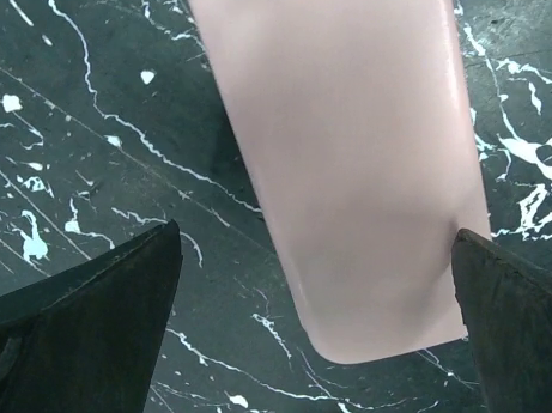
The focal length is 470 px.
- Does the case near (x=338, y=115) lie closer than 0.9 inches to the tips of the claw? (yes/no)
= no
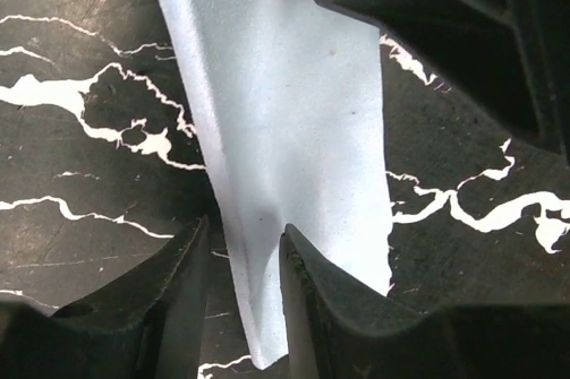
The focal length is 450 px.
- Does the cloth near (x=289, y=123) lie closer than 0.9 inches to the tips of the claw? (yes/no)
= no
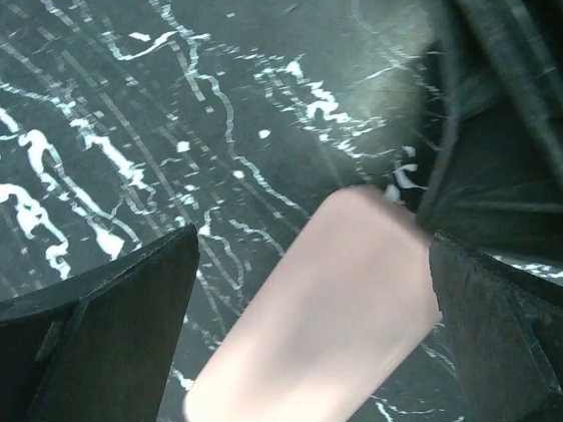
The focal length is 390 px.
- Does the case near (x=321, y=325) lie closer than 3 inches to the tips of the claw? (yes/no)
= yes
